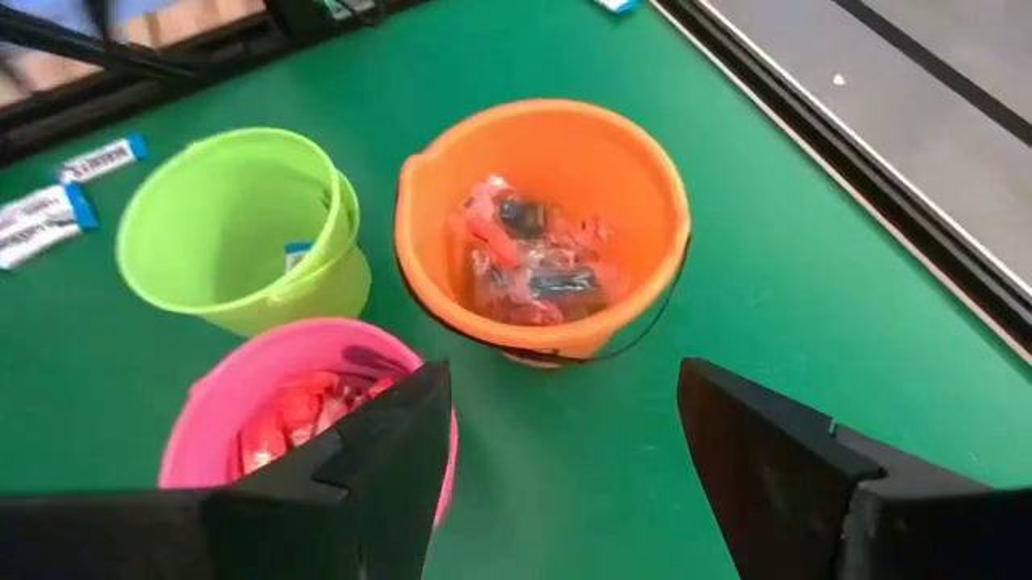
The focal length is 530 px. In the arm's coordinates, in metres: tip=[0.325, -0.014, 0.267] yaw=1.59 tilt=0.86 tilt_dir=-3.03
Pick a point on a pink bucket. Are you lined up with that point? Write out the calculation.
Pink bucket: at (299, 347)
Where the gripper would land, going straight down: (587, 516)
Error right in the image ~ -0.166 m
Error up in the image ~ 0.084 m
Image right, in the arm's axes = (cos(yaw), sin(yaw)) = (cos(1.59), sin(1.59)) = (-0.019, 1.000)
Image up, in the arm's axes = (-sin(yaw), cos(yaw)) = (-1.000, -0.019)
Move = error right * image right + error up * image up = -0.166 * (-0.019, 1.000) + 0.084 * (-1.000, -0.019) = (-0.081, -0.168) m
Goal = tip + move = (0.325, -0.014) + (-0.081, -0.168) = (0.244, -0.182) m
Length of the move = sqrt((-0.081)**2 + (-0.168)**2) = 0.187 m
Lined up (within 0.02 m)? 0.187 >= 0.02, so no
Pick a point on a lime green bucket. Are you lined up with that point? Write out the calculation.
Lime green bucket: at (252, 194)
Where the gripper would land, going straight down: (587, 516)
Error right in the image ~ -0.252 m
Error up in the image ~ 0.228 m
Image right, in the arm's axes = (cos(yaw), sin(yaw)) = (cos(1.59), sin(1.59)) = (-0.019, 1.000)
Image up, in the arm's axes = (-sin(yaw), cos(yaw)) = (-1.000, -0.019)
Move = error right * image right + error up * image up = -0.252 * (-0.019, 1.000) + 0.228 * (-1.000, -0.019) = (-0.223, -0.256) m
Goal = tip + move = (0.325, -0.014) + (-0.223, -0.256) = (0.102, -0.270) m
Length of the move = sqrt((-0.223)**2 + (-0.256)**2) = 0.340 m
Lined up (within 0.02 m)? 0.340 >= 0.02, so no
